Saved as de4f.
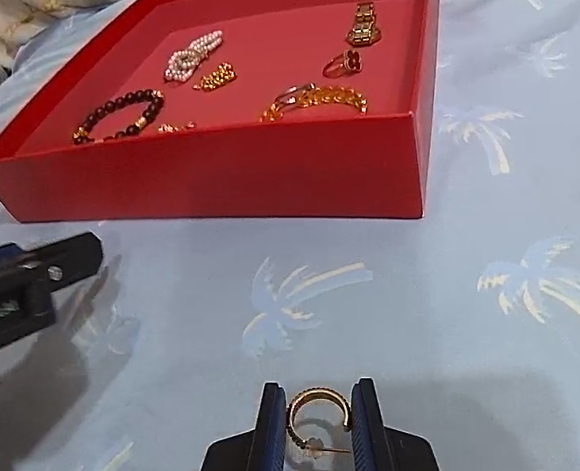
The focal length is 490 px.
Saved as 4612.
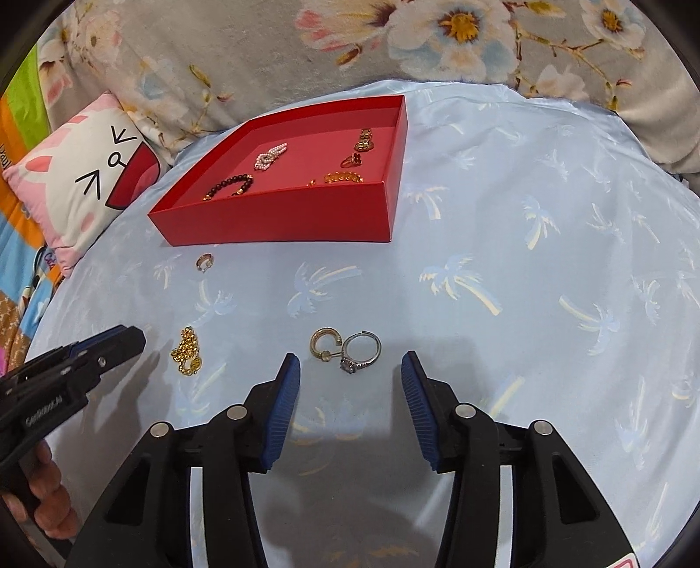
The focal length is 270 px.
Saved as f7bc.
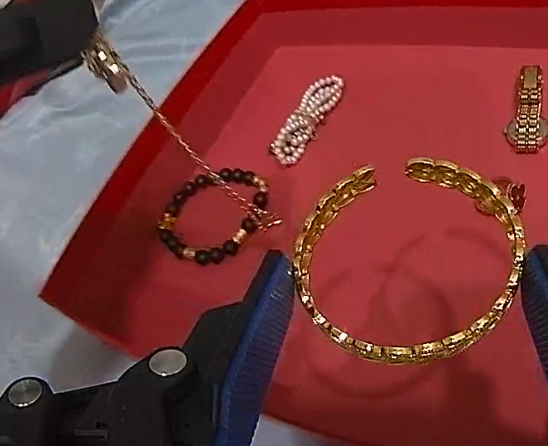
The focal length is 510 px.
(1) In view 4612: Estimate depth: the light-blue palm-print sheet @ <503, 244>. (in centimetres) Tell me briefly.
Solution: Estimated at 16.8 centimeters.
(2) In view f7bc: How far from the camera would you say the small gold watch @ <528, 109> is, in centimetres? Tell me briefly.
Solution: Depth: 23.2 centimeters.
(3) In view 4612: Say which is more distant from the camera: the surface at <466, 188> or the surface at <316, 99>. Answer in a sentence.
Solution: The surface at <316, 99> is farther.
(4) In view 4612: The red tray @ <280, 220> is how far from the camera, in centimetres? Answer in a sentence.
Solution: The camera is 19.2 centimeters from the red tray @ <280, 220>.
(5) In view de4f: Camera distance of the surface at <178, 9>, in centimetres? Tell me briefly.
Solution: 39.6 centimeters or so.
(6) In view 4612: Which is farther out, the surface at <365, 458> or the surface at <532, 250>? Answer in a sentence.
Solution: The surface at <532, 250> is the more distant one.
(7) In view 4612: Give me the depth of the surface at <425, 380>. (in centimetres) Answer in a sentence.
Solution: The camera is 9.4 centimeters from the surface at <425, 380>.
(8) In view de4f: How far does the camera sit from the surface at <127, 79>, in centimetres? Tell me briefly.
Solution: 36.7 centimeters or so.
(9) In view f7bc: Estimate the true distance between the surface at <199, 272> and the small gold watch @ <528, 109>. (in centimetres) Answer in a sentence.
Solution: I get 19.0 centimeters.
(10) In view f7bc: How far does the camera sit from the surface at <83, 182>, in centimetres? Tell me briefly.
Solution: Depth: 36.6 centimeters.
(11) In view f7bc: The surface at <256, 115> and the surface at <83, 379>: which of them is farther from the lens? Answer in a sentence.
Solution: My answer is the surface at <256, 115>.
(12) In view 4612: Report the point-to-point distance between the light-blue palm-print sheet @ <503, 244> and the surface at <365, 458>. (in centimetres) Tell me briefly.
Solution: Roughly 16.1 centimeters.
